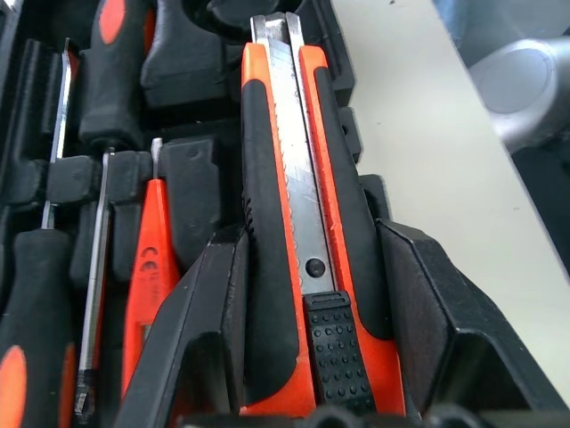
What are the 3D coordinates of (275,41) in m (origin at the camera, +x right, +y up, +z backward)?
(-0.003, 0.058, -0.117)

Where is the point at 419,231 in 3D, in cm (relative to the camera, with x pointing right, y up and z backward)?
(3.1, -0.4, -8.2)

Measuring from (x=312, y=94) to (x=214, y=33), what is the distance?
71mm

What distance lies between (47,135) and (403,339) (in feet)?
0.52

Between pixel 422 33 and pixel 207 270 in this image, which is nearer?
pixel 207 270

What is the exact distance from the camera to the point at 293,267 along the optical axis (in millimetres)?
82

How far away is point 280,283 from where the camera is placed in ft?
0.26

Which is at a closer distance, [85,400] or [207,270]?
[207,270]

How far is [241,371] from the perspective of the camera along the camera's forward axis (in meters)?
0.07

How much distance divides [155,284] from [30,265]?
46 mm

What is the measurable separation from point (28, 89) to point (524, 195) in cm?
20.8

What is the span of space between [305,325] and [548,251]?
10.5cm

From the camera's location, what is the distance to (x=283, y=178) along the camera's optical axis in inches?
3.68

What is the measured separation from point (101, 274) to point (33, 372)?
0.03 m

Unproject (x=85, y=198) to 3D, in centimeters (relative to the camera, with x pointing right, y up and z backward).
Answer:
(-7.2, 0.6, -12.6)

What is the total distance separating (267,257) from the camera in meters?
0.08

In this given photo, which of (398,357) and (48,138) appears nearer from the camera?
(398,357)

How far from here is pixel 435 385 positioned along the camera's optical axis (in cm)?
6.1

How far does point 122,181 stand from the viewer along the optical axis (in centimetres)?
12.6

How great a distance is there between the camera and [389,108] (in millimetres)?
155

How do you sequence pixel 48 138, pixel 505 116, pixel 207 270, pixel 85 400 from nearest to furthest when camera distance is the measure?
1. pixel 207 270
2. pixel 85 400
3. pixel 48 138
4. pixel 505 116

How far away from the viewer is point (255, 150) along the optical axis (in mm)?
96

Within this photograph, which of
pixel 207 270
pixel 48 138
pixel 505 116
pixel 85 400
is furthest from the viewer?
pixel 505 116
